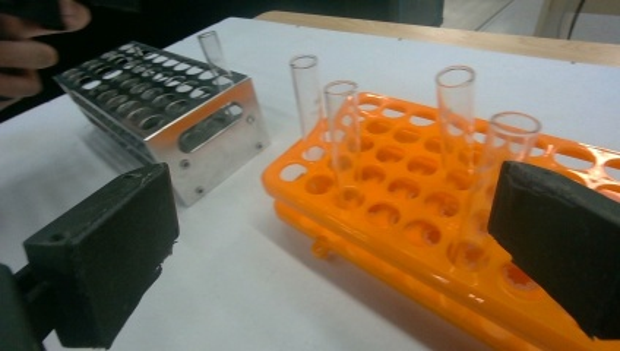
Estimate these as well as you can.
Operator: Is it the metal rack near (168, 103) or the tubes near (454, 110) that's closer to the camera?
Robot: In the comparison between the metal rack near (168, 103) and the tubes near (454, 110), the closer to the camera is the tubes.
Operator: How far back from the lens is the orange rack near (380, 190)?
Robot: The camera sees the orange rack near (380, 190) at a depth of 18.2 centimeters.
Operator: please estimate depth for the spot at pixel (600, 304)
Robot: The spot at pixel (600, 304) sits 6.1 centimeters from the camera.
